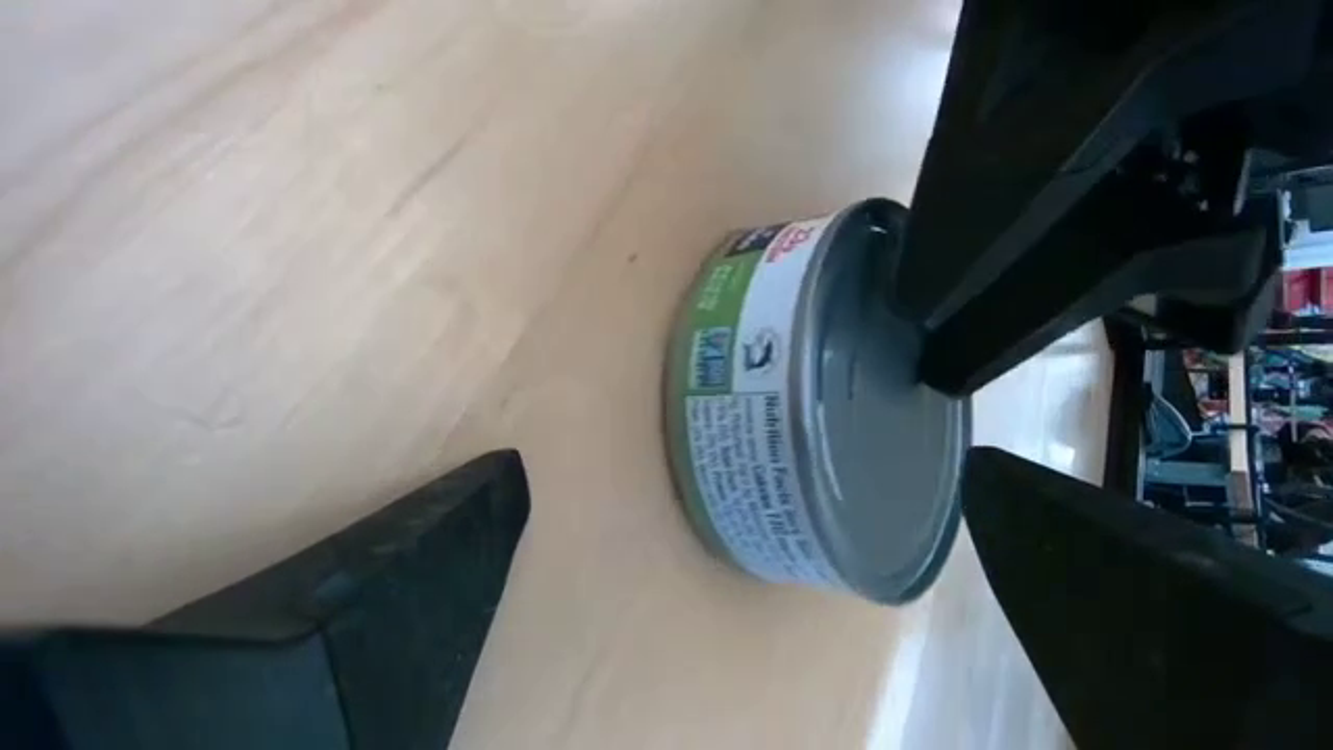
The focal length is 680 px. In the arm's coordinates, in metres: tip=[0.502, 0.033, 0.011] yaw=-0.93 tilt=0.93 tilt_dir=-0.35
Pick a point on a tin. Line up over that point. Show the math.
Tin: at (821, 407)
Going straight down, the gripper lands at: (637, 485)
Offset right in the image ≈ 0.016 m
Offset up in the image ≈ 0.014 m
Image right, in the arm's axes = (cos(yaw), sin(yaw)) = (cos(-0.93), sin(-0.93)) = (0.598, -0.802)
Image up, in the arm's axes = (-sin(yaw), cos(yaw)) = (0.802, 0.598)
Move = offset right × image right + offset up × image up = 0.016 × (0.598, -0.802) + 0.014 × (0.802, 0.598) = (0.021, -0.004) m
Goal = tip + move = (0.502, 0.033) + (0.021, -0.004) = (0.523, 0.029) m
Length of the move = √(0.021² + (-0.004)²) = 0.021 m
Lined up before the move (within 0.02 m)? 0.021 ≥ 0.02, so no
